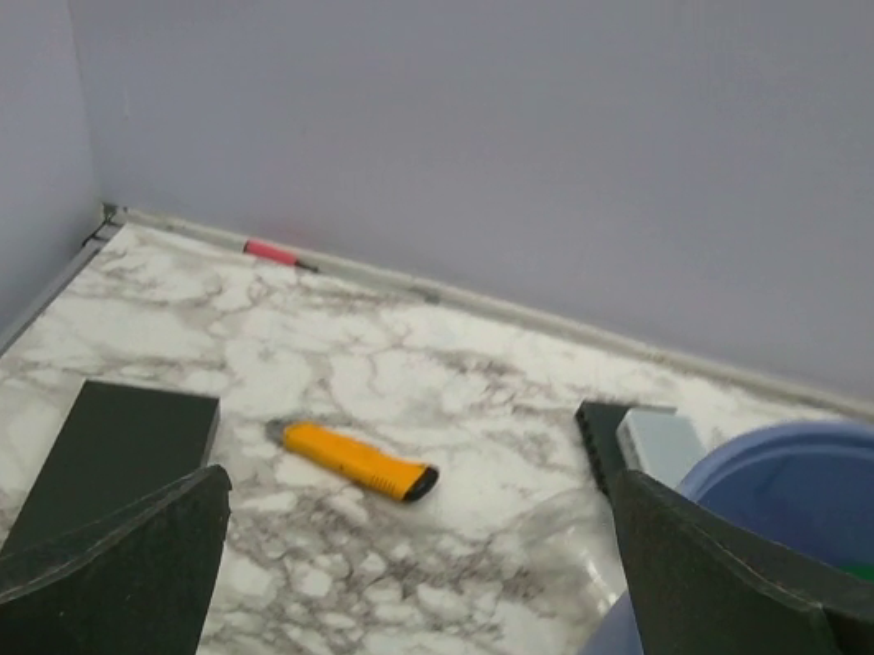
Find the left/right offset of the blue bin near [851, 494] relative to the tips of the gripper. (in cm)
Something like 18.0 centimetres right.
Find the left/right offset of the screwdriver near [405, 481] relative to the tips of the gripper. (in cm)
Something like 2.7 centimetres left.
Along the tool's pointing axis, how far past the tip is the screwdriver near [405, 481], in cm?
Around 19.2 centimetres to go.
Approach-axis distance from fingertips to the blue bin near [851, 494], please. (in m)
Close to 0.065 metres.
